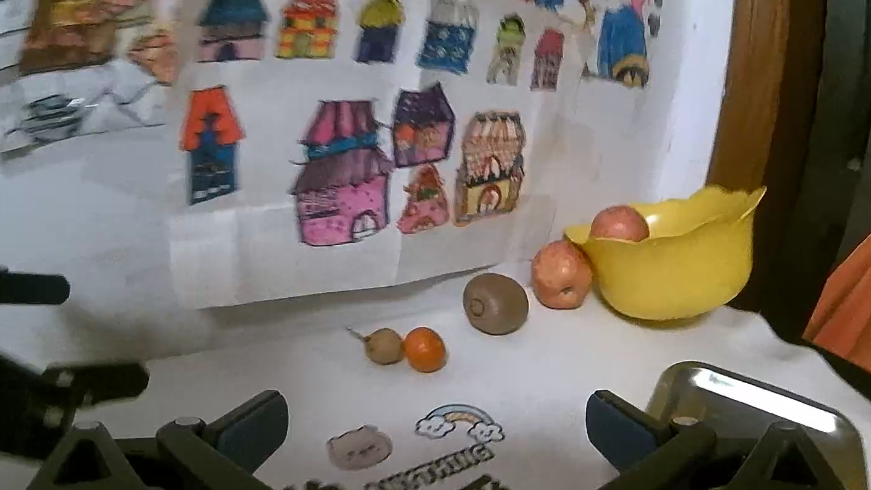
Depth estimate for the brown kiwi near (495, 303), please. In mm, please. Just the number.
391
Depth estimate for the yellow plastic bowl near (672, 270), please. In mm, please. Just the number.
368
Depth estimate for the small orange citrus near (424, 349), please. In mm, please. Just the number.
340
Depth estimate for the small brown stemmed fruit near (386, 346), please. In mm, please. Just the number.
342
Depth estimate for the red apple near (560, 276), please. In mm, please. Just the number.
435
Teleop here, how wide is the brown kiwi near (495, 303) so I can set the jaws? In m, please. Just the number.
0.06
